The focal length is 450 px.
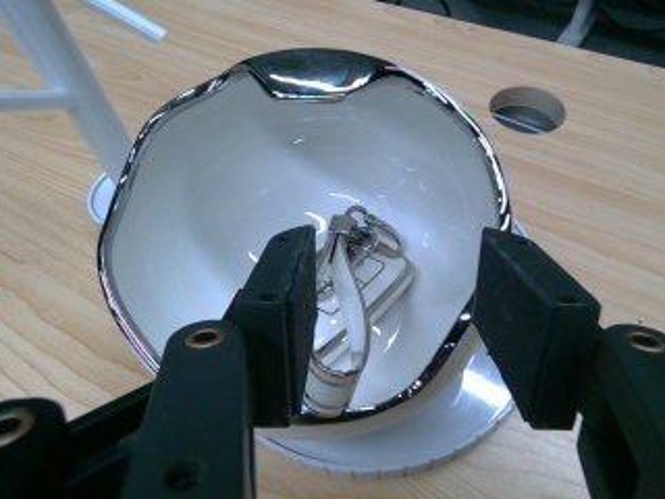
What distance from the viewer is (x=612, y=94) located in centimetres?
29.6

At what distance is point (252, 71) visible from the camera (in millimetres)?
144

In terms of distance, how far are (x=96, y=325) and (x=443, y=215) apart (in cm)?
18.0

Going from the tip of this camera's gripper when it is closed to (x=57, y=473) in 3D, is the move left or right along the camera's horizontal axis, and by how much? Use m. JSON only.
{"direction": "left", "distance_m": 0.051}

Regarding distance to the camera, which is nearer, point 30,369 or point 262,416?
point 262,416

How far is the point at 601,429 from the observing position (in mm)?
68

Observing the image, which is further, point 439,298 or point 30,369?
point 30,369

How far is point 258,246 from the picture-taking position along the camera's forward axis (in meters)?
0.210

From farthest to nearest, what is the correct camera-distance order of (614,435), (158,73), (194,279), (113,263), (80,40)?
1. (80,40)
2. (158,73)
3. (194,279)
4. (113,263)
5. (614,435)

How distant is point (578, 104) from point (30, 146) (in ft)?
1.229

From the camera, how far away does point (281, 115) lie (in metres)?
0.184

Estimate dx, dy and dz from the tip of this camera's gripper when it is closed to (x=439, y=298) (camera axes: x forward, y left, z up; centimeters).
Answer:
(6.1, -2.6, -1.2)

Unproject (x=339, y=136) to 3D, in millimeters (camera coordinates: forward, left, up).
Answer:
(188, -3, 47)

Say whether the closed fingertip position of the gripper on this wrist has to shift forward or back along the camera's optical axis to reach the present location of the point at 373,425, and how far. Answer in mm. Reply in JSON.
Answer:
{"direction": "forward", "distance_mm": 19}

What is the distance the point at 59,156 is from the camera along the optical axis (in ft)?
1.023

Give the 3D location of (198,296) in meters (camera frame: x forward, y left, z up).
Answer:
(0.194, 0.056, -0.020)

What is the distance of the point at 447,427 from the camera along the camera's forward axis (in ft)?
0.572

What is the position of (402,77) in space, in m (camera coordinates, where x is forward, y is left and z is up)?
(0.144, -0.023, 0.055)

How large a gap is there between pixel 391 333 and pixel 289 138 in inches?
3.65

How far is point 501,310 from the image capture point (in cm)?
8.8

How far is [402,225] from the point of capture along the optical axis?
0.196m

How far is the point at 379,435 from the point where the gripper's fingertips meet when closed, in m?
0.092

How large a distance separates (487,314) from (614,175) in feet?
0.711

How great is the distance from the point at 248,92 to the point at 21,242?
0.191 m

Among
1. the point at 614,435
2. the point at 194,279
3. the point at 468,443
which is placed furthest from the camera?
the point at 194,279

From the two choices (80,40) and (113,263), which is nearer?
(113,263)

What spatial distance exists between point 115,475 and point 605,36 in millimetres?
1806
